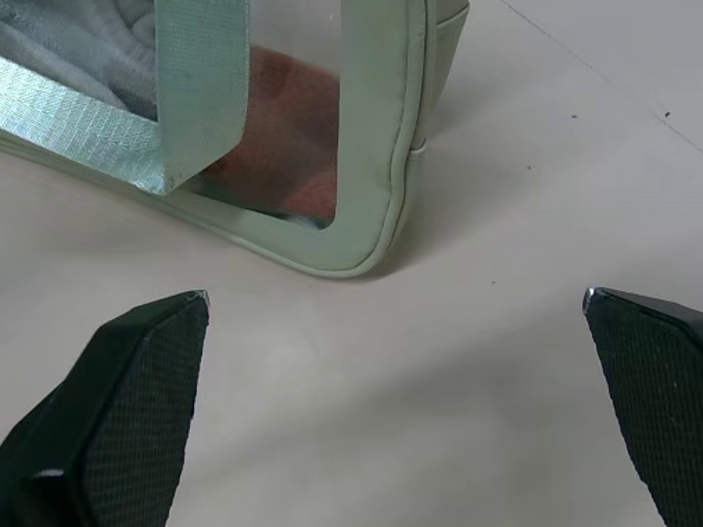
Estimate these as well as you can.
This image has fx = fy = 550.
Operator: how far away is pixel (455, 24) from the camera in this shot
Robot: approximately 169 mm
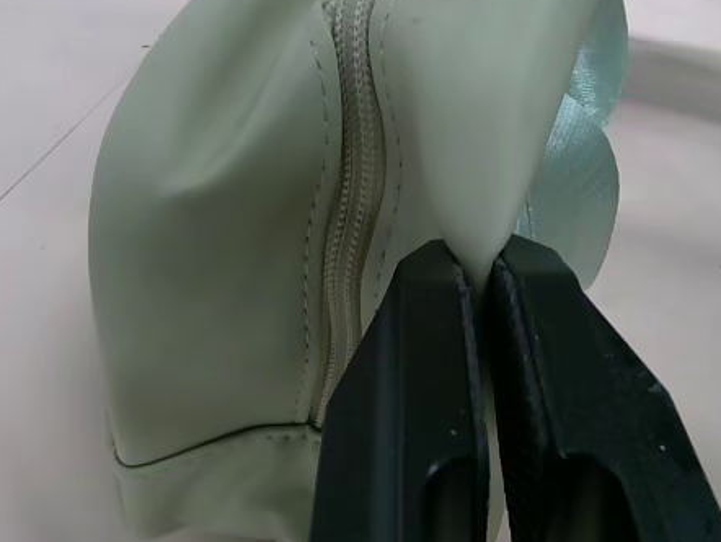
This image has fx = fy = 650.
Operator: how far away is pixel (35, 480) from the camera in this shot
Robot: approximately 216 mm
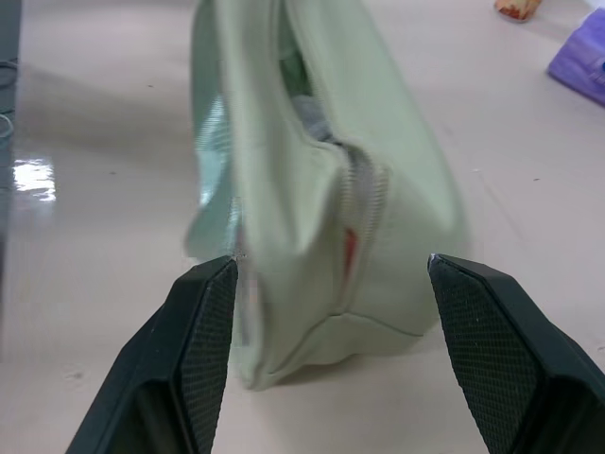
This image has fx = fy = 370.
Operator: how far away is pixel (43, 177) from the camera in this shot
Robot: approximately 286 mm
